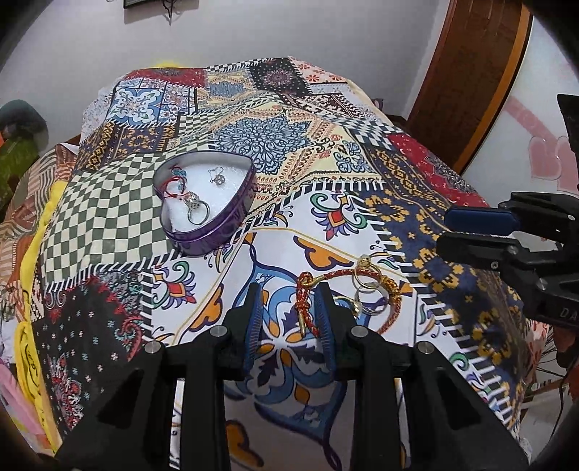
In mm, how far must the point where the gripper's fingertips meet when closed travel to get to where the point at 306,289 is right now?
10

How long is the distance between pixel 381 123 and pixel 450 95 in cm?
171.5

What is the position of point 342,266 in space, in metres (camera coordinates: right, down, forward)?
(0.035, 0.022, 0.145)

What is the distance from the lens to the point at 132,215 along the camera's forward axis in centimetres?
19.2

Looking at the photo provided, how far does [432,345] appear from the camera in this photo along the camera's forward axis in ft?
0.210

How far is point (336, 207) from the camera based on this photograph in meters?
0.172

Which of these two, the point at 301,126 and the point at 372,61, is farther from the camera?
the point at 372,61

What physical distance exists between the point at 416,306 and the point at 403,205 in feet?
0.347

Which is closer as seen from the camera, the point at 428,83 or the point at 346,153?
the point at 346,153

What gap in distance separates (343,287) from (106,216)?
0.243 meters

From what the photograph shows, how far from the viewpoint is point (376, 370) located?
0.058 metres

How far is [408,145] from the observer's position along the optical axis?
312 mm

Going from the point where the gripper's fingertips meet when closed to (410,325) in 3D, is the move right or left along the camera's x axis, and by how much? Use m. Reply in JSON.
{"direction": "right", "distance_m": 0.073}

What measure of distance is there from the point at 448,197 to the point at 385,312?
0.714 feet

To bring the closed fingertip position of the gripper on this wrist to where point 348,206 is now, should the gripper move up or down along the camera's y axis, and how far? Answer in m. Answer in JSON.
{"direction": "up", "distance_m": 0.057}

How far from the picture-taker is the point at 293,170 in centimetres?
22.2

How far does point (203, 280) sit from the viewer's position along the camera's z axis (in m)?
0.164

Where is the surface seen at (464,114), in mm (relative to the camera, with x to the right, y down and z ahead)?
(1363, -933, 1153)

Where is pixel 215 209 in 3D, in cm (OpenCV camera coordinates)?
(-6.1, -2.0, 17.4)

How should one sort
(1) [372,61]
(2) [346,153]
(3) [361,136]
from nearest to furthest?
1. (2) [346,153]
2. (3) [361,136]
3. (1) [372,61]

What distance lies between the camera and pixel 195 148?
24.4cm

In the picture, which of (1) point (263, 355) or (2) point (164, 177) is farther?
(2) point (164, 177)

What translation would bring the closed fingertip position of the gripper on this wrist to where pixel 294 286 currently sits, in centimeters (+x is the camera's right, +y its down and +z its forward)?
(0.3, -0.2, 0.2)

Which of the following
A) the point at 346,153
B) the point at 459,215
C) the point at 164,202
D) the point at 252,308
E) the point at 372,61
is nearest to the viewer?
the point at 252,308

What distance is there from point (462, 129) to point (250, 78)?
165.0 cm

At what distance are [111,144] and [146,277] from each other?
0.944 feet

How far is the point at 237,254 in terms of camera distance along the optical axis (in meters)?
0.174
